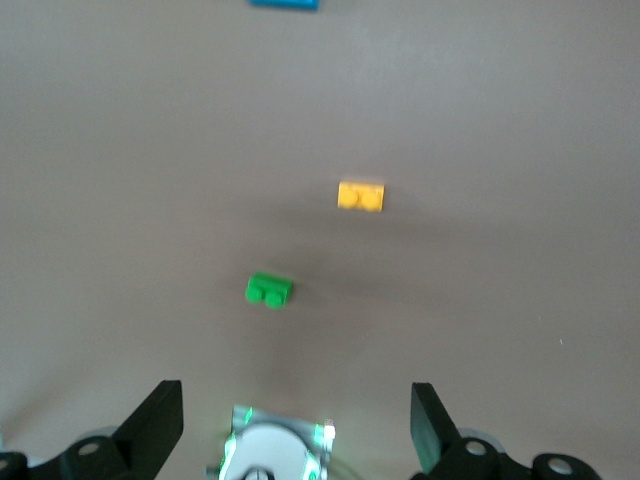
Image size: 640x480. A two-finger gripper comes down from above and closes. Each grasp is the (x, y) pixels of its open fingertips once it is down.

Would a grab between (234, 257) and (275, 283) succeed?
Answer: No

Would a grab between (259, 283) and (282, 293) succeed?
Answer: No

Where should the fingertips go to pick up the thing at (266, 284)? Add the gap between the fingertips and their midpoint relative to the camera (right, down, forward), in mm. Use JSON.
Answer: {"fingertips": [[248, 279], [293, 297]], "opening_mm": 78, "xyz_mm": [-83, 70, 616]}

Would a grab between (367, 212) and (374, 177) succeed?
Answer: Yes

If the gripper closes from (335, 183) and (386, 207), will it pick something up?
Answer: Yes

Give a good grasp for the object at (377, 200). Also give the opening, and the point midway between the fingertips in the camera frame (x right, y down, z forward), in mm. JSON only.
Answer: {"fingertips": [[359, 211], [363, 176]], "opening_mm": 50, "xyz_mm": [55, -72, 554]}

